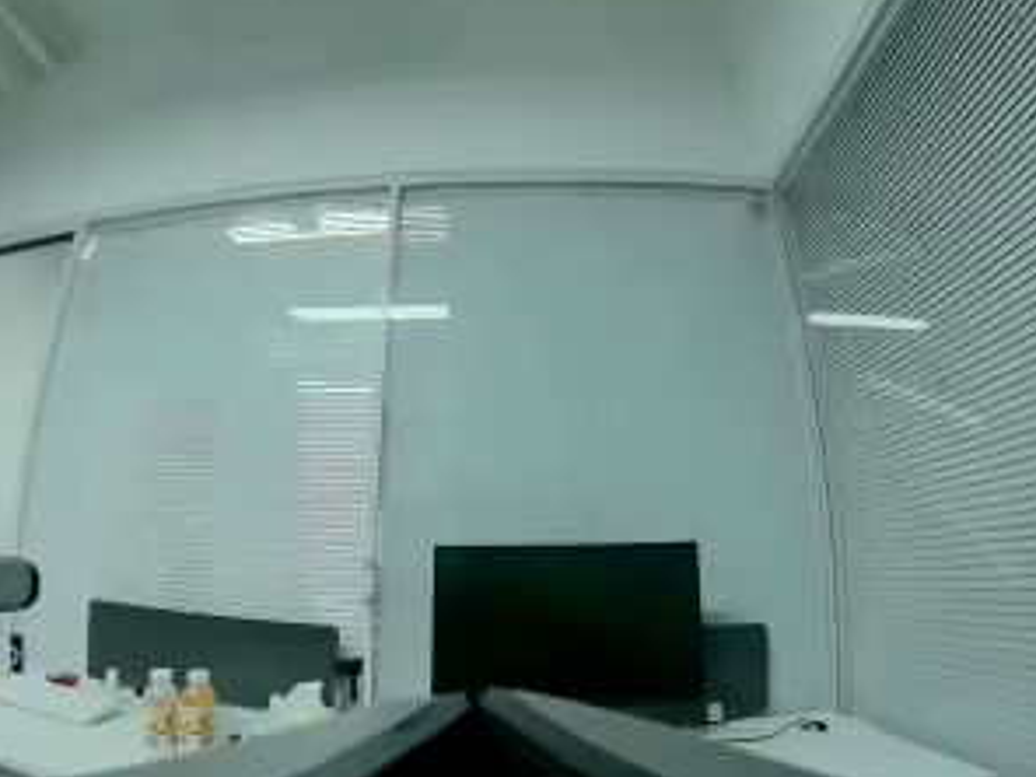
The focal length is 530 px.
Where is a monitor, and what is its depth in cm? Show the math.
Location: (568, 621)
Edge pixels: (435, 633), (701, 633)
Size in the image = 701 - 435 = 266 px
Actual size ≈ 60.8 cm
Depth = focal length × actual size / size in the image = 530 × 60.8 / 266 = 121.1 cm
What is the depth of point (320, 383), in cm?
148.3
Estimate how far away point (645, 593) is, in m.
1.15
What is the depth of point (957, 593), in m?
0.84
